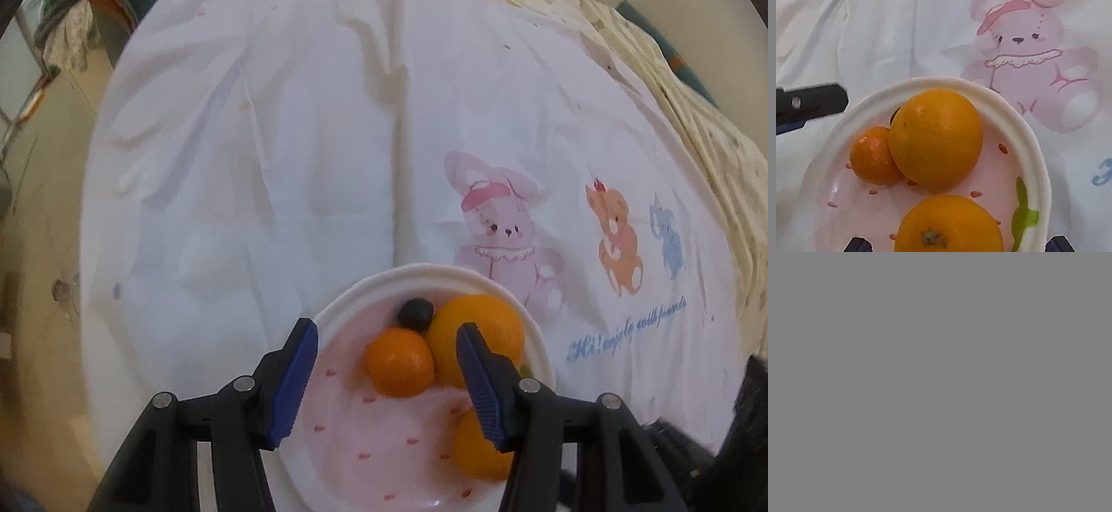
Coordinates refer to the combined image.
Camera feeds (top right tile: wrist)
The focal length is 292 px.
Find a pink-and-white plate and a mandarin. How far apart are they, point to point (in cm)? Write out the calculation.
Pink-and-white plate: at (1036, 154), depth: about 16.4 cm
Mandarin: at (873, 154), depth: about 19.8 cm
Difference across the image: about 10.5 cm
Depth difference = 19.8 - 16.4 = 3.4 cm
Straight-line distance = sqrt(difference across the image^2 + depth difference^2) = sqrt(10.5^2 + 3.4^2) = 11.0 cm
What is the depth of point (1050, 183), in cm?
16.8
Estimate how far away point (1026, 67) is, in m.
0.20
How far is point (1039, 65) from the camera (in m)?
0.20
